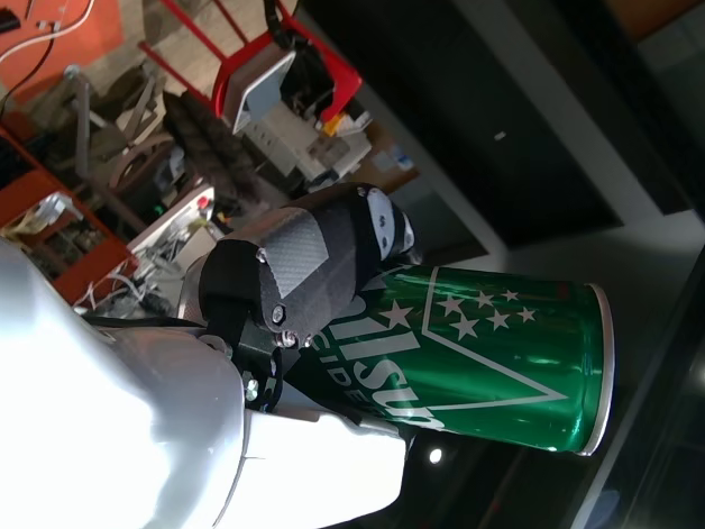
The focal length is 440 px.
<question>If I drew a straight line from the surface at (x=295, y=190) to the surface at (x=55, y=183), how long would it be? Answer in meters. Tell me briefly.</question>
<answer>Approximately 3.70 metres.</answer>
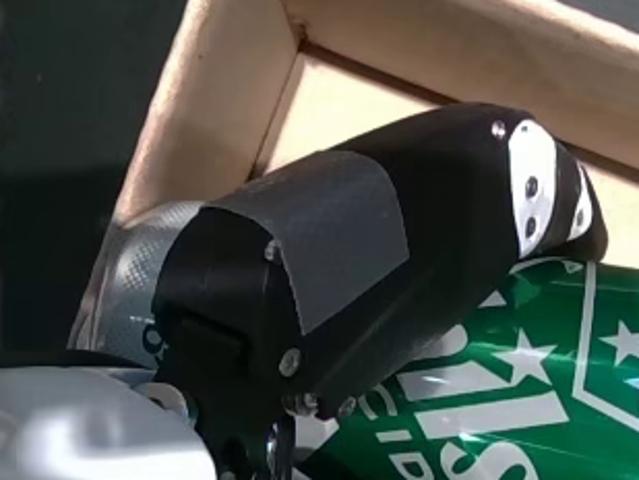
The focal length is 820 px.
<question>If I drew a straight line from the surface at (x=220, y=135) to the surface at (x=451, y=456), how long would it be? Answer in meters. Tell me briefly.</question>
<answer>Approximately 0.11 metres.</answer>
